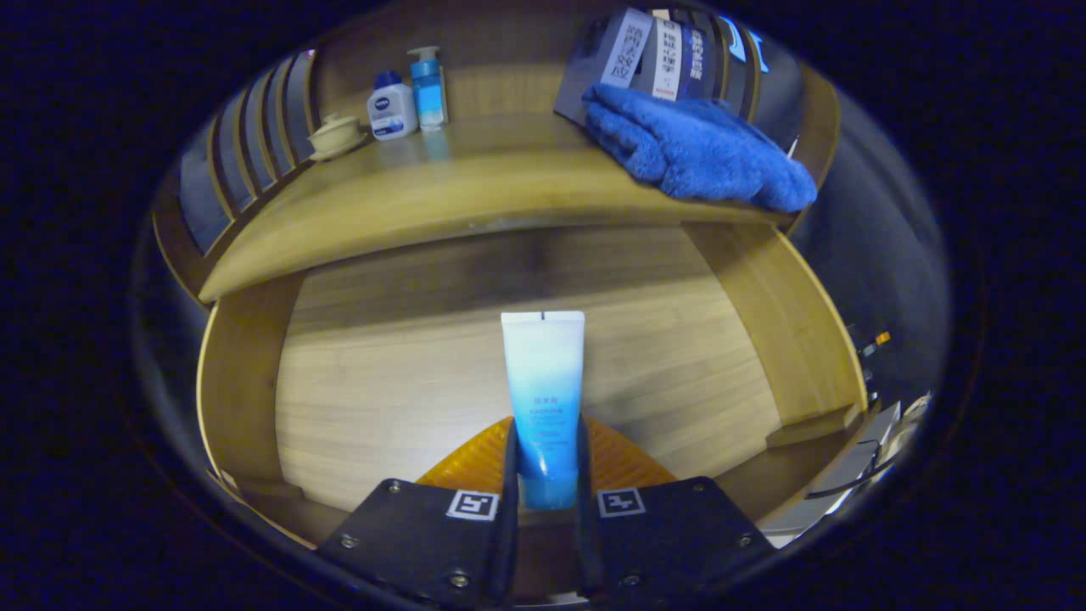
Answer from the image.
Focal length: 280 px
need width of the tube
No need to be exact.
3 centimetres
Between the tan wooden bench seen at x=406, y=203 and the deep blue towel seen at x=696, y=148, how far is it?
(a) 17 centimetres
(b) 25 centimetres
a
